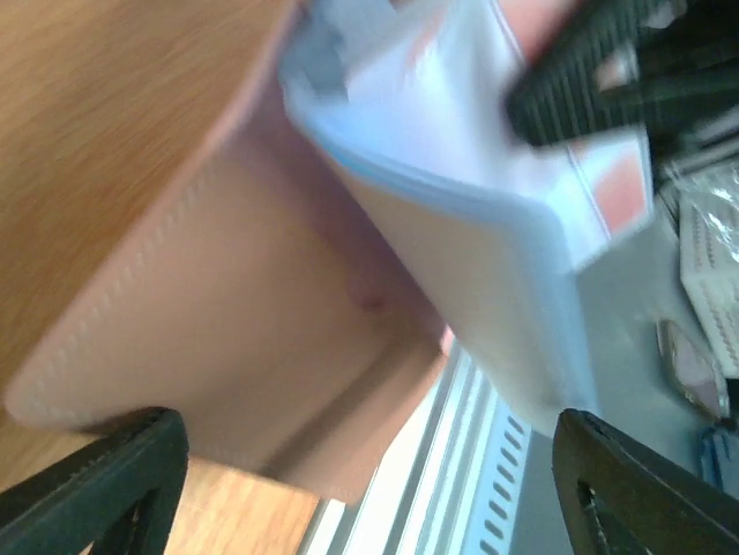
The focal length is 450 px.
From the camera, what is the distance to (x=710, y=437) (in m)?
0.50

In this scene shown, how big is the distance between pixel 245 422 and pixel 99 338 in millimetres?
42

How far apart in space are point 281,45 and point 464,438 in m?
0.23

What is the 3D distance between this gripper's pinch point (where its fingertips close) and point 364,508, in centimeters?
13.5

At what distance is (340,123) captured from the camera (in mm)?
81

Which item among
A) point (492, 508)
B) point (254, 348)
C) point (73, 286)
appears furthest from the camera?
point (492, 508)

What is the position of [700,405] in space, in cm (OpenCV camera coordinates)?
(39.8, 15.6, 53.3)

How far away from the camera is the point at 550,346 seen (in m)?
0.08

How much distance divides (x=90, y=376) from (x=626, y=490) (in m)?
0.10

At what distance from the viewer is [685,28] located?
11.2 cm

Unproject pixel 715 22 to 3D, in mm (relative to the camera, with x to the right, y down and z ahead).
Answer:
(84, -60, 108)

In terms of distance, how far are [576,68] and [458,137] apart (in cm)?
2.6

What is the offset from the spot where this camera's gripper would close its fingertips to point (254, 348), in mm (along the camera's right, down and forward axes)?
(-28, -16, 15)

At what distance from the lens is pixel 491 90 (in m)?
0.09

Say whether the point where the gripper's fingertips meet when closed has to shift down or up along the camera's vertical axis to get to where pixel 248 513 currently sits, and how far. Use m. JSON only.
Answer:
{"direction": "down", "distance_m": 0.059}

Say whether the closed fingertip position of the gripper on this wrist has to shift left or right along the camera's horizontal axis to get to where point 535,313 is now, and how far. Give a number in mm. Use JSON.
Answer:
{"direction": "right", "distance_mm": 28}

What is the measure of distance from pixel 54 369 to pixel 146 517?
0.03 metres

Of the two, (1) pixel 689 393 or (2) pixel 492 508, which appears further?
(1) pixel 689 393

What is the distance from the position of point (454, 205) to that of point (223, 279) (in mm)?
58

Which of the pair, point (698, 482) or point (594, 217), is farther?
point (594, 217)

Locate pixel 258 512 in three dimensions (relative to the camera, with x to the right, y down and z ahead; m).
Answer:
(-0.042, 0.094, 0.177)

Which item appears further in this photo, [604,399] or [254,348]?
[604,399]

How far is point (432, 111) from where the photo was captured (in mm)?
85

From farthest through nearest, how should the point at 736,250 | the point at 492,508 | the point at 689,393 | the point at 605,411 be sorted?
the point at 736,250, the point at 689,393, the point at 605,411, the point at 492,508

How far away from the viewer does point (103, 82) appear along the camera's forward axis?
0.590 ft

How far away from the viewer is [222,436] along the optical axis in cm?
10.8

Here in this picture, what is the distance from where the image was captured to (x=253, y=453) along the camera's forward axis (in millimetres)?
116
